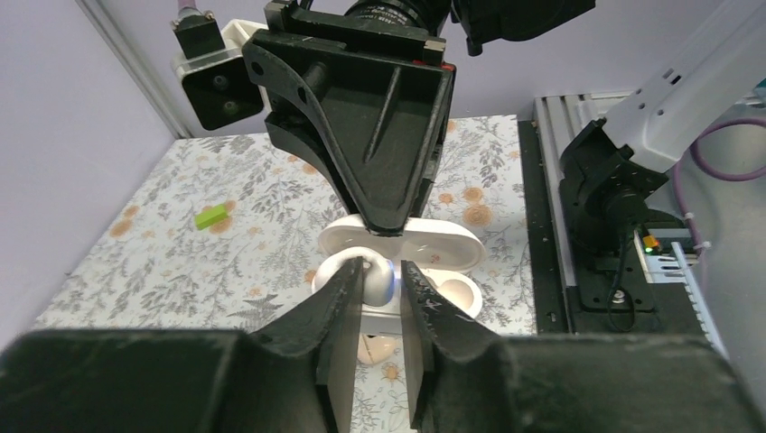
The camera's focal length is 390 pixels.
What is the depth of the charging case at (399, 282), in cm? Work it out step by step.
True span ~ 4.1 cm
Opposite edges: (397, 335), (402, 231)
Span in pixels = sqrt((402 - 397)**2 + (335 - 231)**2) = 104 px
Distance from the camera = focal length * true span / span in pixels = 390 * 4.1 / 104 = 15.4 cm
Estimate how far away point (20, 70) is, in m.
0.56
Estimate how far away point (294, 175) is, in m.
0.68
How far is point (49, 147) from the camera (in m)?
0.60
